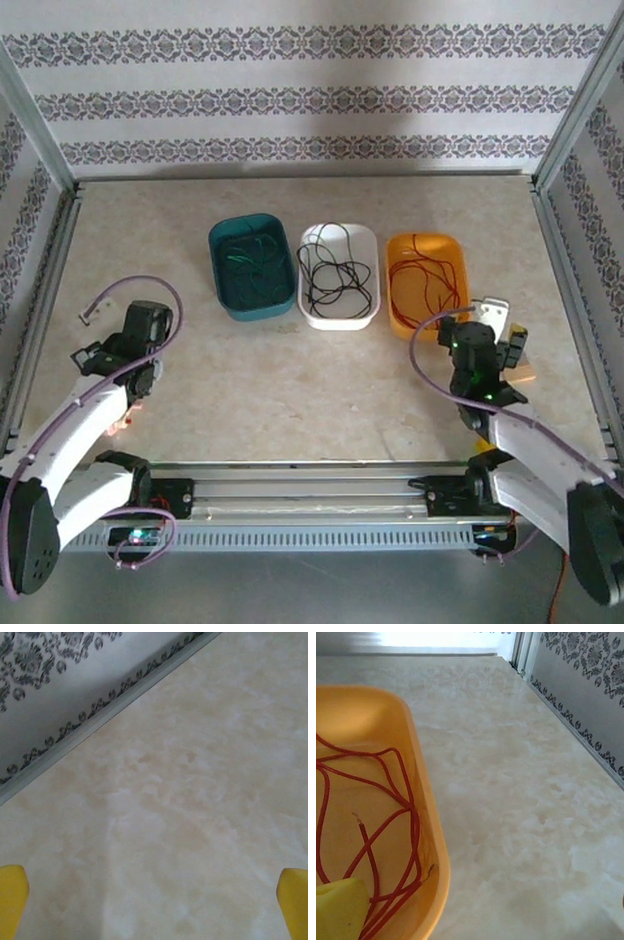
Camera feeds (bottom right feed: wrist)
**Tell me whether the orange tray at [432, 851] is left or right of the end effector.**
left

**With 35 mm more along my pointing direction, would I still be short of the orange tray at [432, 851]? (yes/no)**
Yes

